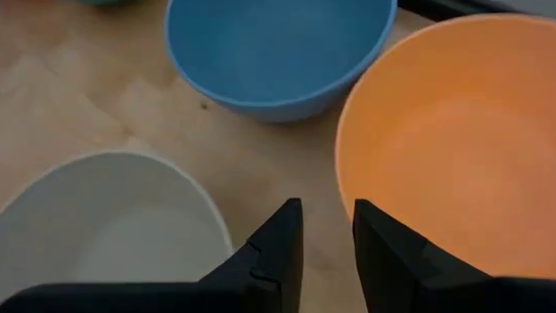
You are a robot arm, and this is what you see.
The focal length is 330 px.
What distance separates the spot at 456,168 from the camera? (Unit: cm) Around 21.0 centimetres.
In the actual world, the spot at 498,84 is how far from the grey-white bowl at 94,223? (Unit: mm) Around 280 millimetres.
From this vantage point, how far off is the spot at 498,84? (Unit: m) It's 0.195 metres away.
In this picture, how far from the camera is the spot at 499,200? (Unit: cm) Depth: 20.0 centimetres.
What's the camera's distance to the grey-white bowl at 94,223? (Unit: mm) Depth: 235 millimetres.
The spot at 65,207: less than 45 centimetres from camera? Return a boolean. true
